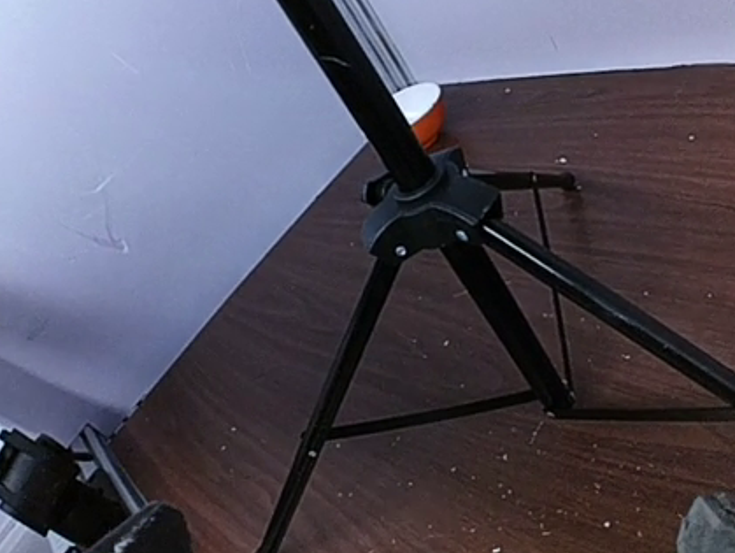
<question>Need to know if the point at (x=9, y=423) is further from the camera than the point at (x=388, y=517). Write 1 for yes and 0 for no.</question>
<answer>1</answer>
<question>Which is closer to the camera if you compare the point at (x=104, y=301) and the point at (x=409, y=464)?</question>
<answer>the point at (x=409, y=464)</answer>
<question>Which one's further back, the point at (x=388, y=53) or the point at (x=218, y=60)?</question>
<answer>the point at (x=388, y=53)</answer>
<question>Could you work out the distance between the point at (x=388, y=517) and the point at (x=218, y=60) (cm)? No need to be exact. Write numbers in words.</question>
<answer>sixty-four centimetres</answer>
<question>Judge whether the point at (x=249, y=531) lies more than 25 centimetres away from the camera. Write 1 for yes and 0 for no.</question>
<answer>1</answer>
